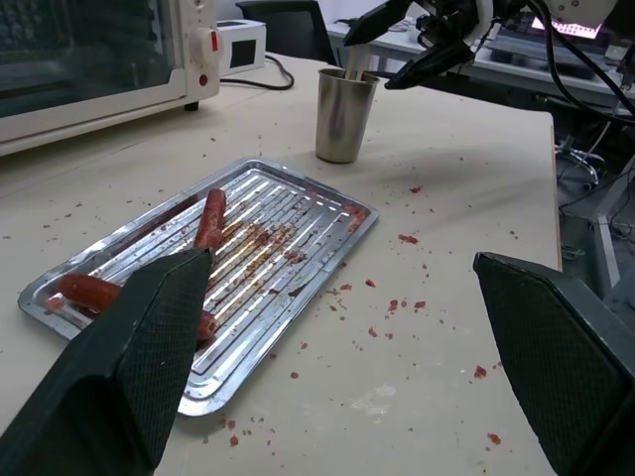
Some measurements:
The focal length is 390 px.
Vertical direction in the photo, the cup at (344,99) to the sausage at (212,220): down.
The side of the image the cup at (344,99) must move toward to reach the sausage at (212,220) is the left.
